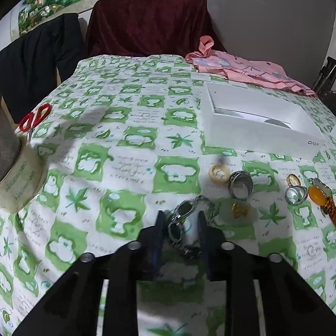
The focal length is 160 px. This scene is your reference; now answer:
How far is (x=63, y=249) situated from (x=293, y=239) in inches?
8.31

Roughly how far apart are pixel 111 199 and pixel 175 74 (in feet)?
1.063

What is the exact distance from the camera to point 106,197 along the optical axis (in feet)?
0.441

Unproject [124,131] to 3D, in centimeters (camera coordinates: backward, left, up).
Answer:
(-19.3, 5.5, 4.6)

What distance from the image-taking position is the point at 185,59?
0.401 metres

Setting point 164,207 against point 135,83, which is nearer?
point 164,207

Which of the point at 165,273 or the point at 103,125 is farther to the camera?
the point at 103,125

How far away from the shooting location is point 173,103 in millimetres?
238

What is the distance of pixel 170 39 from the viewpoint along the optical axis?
42.2cm

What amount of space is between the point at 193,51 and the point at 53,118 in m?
0.477

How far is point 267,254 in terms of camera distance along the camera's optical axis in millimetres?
101

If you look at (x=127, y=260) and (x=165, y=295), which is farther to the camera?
(x=165, y=295)

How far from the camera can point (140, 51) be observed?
1.505ft

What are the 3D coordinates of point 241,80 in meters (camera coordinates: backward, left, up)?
(-0.327, -0.180, 0.225)

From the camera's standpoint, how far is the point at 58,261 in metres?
0.095

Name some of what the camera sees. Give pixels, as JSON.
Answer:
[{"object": "gold ring", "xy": [293, 179]}, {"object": "cream ring", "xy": [218, 173]}, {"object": "silver chain bracelet", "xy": [183, 215]}, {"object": "wide silver ring", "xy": [241, 181]}, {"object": "tape roll", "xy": [13, 178]}]

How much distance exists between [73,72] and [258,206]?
30.83 inches

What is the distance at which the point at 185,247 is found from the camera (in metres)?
0.109
